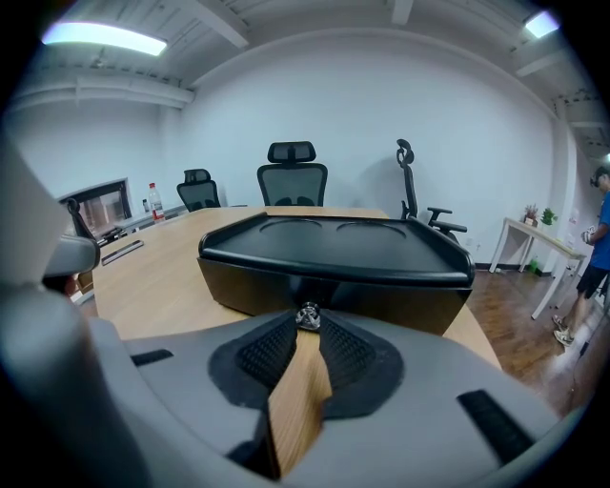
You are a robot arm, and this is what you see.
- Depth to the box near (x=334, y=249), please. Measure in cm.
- 12.4 cm
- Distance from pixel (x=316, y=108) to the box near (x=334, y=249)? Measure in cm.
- 168.1 cm
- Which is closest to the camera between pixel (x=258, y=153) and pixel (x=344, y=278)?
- Pixel (x=344, y=278)
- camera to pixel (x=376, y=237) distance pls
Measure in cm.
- 13.7 cm
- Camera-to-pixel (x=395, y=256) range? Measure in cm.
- 11.2 cm
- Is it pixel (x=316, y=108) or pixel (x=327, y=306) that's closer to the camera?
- Pixel (x=327, y=306)
